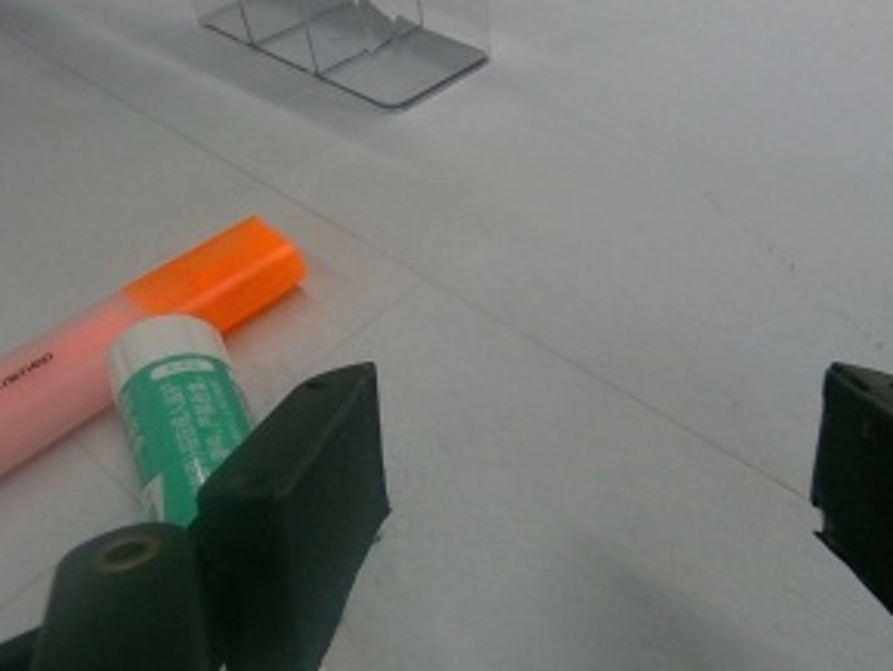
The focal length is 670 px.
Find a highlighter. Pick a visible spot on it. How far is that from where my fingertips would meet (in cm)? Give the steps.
Where the fingertips would meet: at (592, 409), depth ≈ 11.2 cm
Highlighter: at (7, 409), depth ≈ 14.5 cm
Ahead = object depth - fingertip depth = 14.5 - 11.2 = 3.3 cm
Right of the fingertips ≈ -12.5 cm
Down from the fingertips ≈ 0.2 cm
Straight-line distance = sqrt(ahead^2 + right^2 + down^2) = sqrt(3.3^2 + (-12.5)^2 + 0.2^2) = 12.9 cm
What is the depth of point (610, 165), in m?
0.23
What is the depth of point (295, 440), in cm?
7.7
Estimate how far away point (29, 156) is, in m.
0.23
